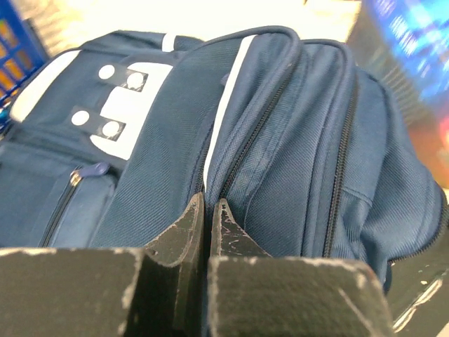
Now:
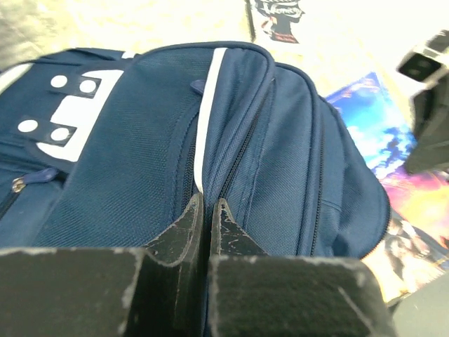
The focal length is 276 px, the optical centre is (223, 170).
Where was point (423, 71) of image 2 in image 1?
out of view
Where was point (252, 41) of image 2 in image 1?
[303, 6]
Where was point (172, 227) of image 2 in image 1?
on the gripper
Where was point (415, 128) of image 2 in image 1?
out of view
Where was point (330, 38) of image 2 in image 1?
out of view
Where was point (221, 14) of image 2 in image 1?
out of view
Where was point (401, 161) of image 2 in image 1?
out of view
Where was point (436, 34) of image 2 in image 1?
out of view
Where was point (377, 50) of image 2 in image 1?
out of view
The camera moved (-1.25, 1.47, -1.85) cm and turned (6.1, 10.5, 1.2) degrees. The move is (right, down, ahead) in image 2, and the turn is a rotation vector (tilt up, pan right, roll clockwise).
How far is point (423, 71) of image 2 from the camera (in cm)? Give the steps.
Match in image 1: out of view, so can't triangulate
Depth ~ 34.2 cm
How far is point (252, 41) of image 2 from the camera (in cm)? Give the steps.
Match in image 1: (303, 6)
Lens distortion: small
With the camera's turn undone = (303, 6) rotated by (-6.1, -10.5, -1.2) degrees = (245, 47)
Disparity in x = 245 - 252 = -7 px, too small to triangulate
Depth ~ 54.5 cm
